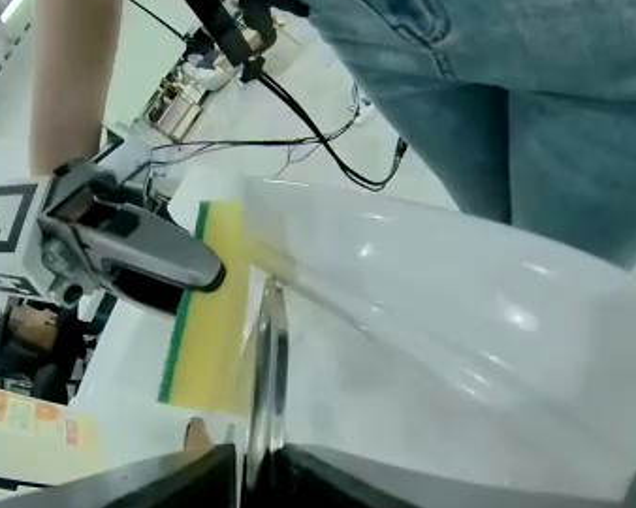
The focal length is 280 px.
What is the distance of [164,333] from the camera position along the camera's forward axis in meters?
0.363

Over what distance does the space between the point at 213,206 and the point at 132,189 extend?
61 millimetres

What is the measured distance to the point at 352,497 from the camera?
0.060 m

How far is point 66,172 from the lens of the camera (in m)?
0.138

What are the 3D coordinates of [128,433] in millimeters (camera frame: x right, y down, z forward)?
(-235, 228, 261)

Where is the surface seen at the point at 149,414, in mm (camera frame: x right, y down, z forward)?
(-233, 227, 310)

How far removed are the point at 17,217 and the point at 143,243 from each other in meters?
0.086

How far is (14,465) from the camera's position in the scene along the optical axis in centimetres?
12.6

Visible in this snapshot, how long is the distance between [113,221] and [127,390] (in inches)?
12.84

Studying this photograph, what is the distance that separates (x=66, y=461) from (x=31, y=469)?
43 mm

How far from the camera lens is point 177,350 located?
14.2 cm

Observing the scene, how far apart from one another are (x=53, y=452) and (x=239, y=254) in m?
0.308

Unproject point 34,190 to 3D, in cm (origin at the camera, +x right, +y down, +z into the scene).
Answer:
(-17.2, -4.9, 12.3)

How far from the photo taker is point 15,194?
4.63 inches

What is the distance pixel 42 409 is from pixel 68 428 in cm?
4.3

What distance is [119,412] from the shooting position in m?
0.281

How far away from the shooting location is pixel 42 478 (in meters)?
0.141

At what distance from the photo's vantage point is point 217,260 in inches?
6.39
